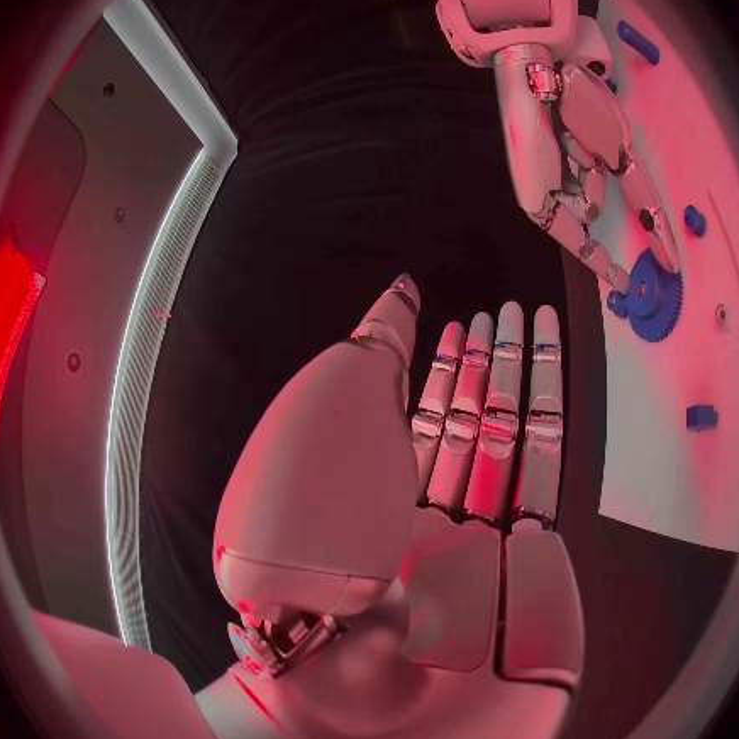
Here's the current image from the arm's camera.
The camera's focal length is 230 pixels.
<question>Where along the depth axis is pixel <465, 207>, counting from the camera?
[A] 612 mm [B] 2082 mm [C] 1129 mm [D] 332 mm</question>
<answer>A</answer>
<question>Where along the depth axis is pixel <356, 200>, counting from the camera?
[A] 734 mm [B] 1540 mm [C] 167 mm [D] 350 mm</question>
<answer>A</answer>
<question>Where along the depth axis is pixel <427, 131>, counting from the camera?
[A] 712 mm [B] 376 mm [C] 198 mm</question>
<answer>A</answer>
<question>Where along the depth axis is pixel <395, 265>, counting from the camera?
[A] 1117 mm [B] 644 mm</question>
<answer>B</answer>
